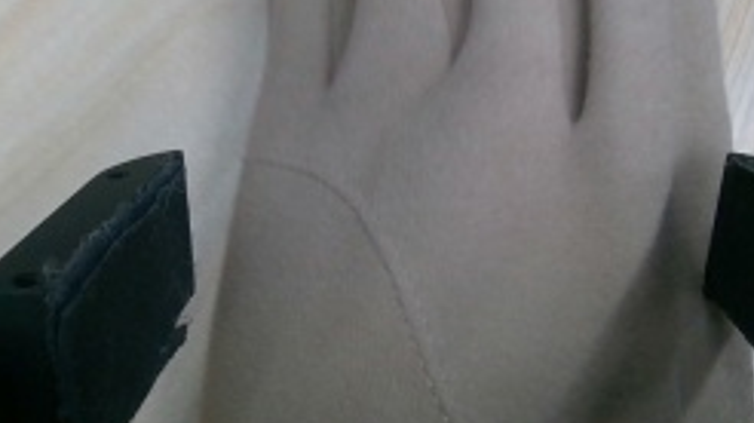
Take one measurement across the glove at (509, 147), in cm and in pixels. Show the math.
True span ≈ 9.1 cm
Edges: (246, 147), (727, 147)
Span in the image = 727 - 246 = 481 px
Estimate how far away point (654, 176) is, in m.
0.11
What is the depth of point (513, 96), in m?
0.12
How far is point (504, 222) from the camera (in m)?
0.11
